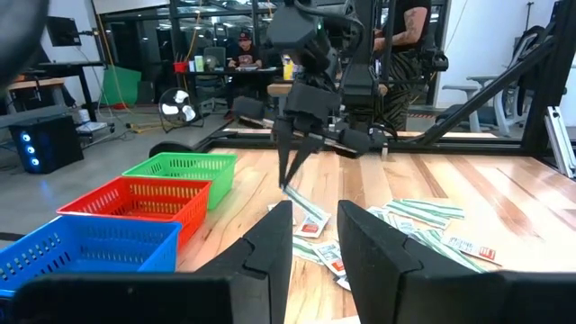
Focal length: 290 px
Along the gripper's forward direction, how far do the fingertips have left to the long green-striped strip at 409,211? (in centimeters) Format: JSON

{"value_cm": 28.0}

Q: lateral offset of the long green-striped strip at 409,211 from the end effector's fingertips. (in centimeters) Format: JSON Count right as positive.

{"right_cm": 16.3}

